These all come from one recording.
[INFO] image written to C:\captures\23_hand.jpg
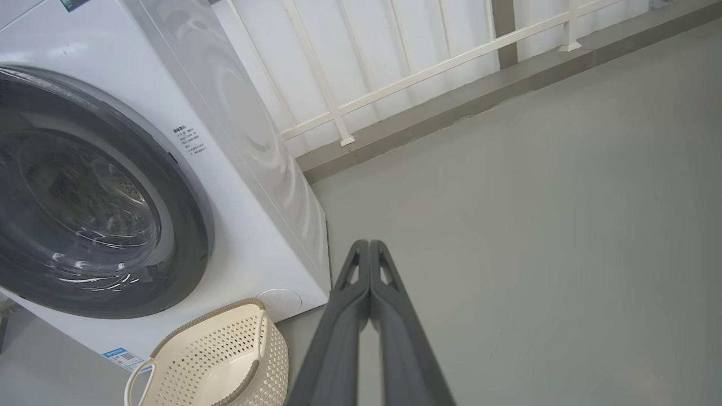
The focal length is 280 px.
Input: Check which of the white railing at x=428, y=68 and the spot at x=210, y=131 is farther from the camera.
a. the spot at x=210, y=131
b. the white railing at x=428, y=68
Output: b
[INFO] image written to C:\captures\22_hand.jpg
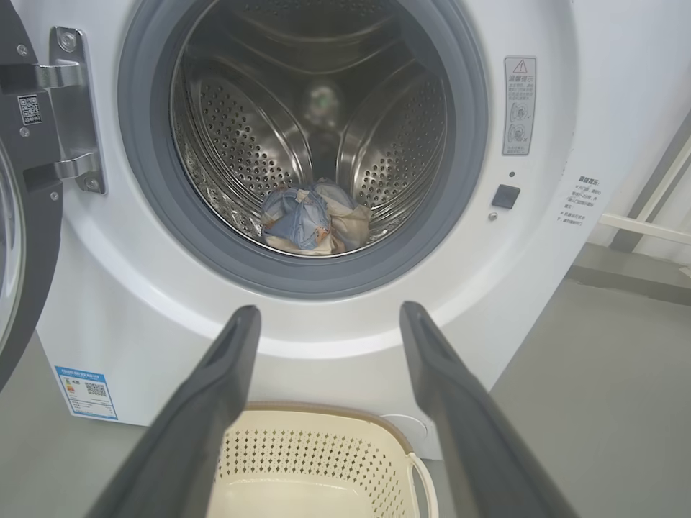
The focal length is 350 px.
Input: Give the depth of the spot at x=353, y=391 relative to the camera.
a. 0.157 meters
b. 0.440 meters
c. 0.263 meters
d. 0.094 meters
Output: b
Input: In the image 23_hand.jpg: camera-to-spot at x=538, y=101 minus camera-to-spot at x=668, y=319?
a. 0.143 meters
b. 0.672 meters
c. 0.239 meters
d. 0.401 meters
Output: b
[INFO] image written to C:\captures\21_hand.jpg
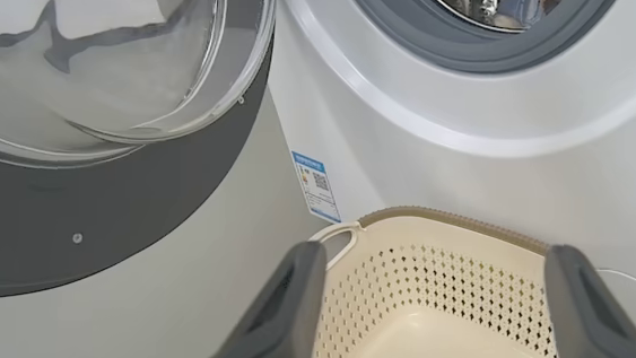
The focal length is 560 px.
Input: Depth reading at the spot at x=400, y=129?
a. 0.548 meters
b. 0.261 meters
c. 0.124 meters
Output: a
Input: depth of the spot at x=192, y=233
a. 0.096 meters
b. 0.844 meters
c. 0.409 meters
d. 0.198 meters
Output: b
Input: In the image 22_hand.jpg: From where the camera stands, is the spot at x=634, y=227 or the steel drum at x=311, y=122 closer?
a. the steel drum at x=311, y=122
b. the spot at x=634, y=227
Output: a
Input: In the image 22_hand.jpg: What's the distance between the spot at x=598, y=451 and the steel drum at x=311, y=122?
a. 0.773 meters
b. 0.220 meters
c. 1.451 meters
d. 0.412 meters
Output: a
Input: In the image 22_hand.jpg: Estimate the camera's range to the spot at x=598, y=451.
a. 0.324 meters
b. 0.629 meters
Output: b
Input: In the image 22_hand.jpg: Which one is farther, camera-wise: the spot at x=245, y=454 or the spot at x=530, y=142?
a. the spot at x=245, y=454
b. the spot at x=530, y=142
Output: a
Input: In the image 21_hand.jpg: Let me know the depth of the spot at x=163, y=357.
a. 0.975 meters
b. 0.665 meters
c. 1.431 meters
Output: b
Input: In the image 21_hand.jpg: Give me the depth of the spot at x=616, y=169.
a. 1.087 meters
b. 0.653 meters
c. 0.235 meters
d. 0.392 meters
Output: d
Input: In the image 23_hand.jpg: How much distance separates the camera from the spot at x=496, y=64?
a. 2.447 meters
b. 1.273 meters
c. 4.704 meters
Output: b
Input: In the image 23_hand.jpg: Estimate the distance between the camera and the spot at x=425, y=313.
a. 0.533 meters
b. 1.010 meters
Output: a
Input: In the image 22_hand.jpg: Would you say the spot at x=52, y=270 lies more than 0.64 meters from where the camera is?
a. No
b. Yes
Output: a
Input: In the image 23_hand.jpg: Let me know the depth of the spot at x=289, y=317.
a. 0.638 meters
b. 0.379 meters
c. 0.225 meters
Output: a
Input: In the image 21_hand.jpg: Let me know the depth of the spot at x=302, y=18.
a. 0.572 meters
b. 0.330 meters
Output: a
